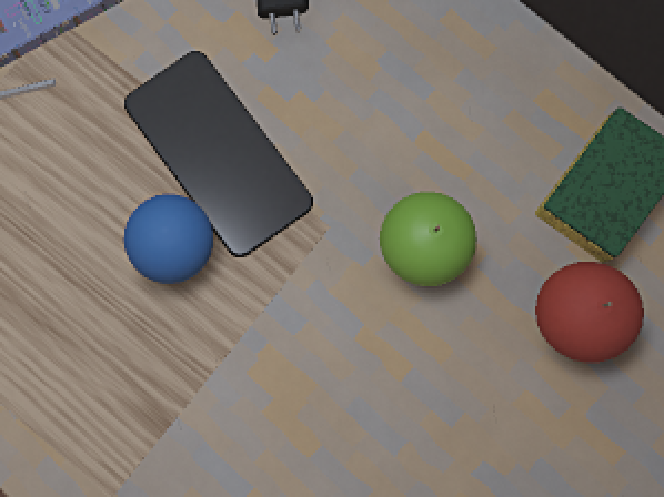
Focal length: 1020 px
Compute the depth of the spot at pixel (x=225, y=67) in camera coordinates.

80.8 cm

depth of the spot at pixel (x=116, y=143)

78.8 cm

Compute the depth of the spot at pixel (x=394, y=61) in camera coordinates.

82.0 cm

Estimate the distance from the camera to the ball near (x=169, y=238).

71.1 cm

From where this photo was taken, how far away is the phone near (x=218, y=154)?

78.5 cm

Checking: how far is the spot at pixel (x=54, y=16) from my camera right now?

78.4 cm

